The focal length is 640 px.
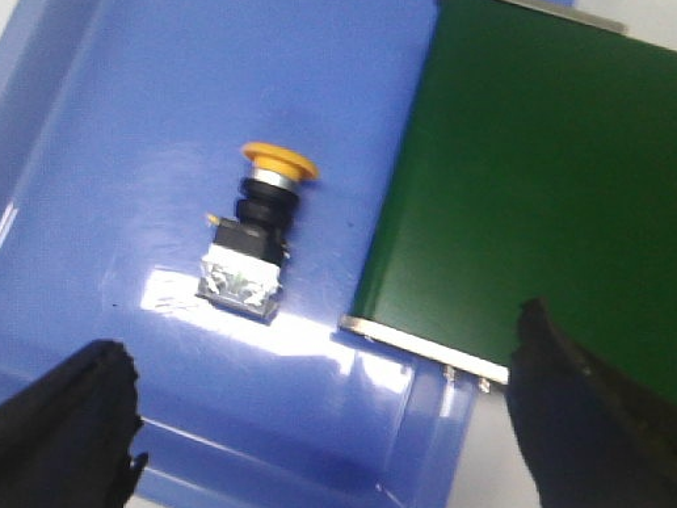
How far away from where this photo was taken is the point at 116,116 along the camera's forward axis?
0.333 meters

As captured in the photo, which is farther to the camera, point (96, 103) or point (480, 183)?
point (96, 103)

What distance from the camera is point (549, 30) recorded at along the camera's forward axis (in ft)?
0.921

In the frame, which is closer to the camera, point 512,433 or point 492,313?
point 492,313

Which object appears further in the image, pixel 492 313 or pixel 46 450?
pixel 492 313

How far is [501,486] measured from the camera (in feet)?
1.004

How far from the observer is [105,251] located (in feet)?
1.045

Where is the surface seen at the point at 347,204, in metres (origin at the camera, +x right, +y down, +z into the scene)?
(0.004, -0.025, 0.327)

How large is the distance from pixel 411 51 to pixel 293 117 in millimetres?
73

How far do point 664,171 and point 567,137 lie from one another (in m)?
0.041

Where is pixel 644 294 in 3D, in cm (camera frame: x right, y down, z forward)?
(12.1, 1.6, 25.9)

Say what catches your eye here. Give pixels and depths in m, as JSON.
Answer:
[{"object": "belt", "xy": [560, 193], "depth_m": 0.267}, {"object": "blue tray", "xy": [61, 116], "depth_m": 0.331}, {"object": "button", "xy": [256, 235], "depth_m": 0.294}]

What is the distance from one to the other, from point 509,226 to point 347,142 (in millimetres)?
106

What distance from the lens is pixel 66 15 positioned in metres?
0.325

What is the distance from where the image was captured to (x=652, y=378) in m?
0.252

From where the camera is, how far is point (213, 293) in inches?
11.47

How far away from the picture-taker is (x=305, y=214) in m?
0.326

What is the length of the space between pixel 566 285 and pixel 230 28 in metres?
0.219
